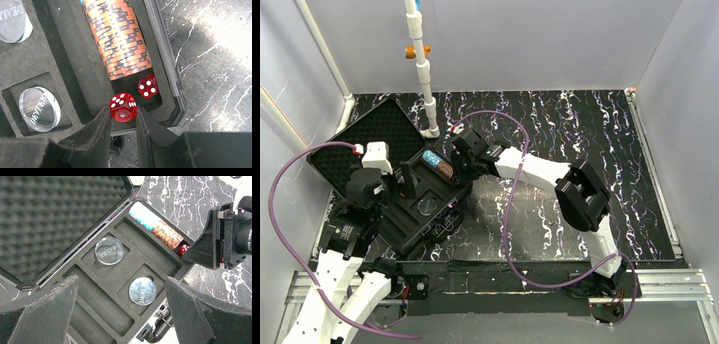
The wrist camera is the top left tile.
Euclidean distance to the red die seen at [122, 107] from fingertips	13 mm
